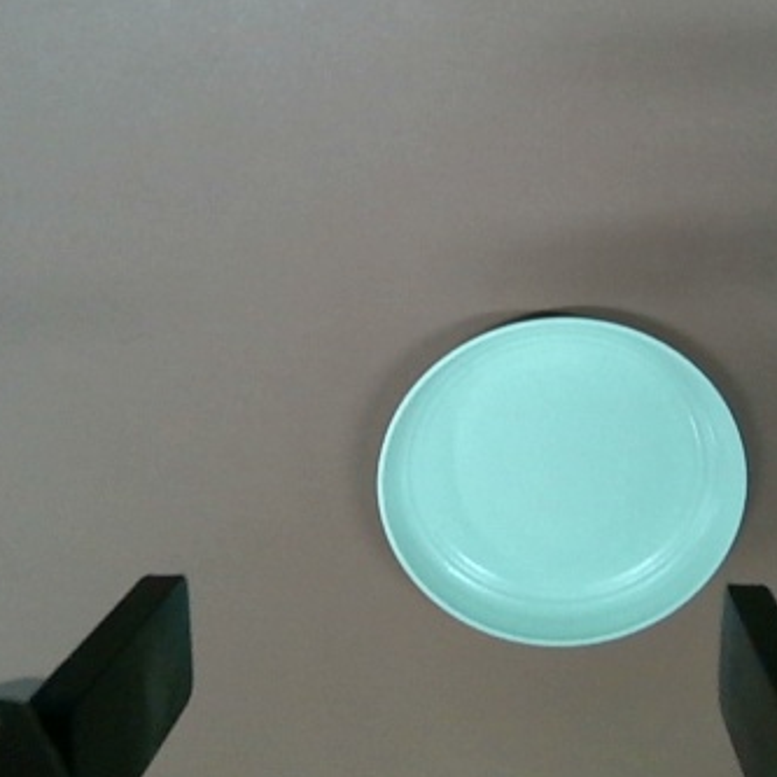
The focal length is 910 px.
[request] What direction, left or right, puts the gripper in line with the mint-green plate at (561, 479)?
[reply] From what I can see, right.
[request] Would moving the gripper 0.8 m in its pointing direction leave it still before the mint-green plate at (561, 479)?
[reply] nope
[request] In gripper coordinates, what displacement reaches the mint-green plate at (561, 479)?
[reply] Shift 0.037 m to the right, 0.079 m down and 0.347 m forward.
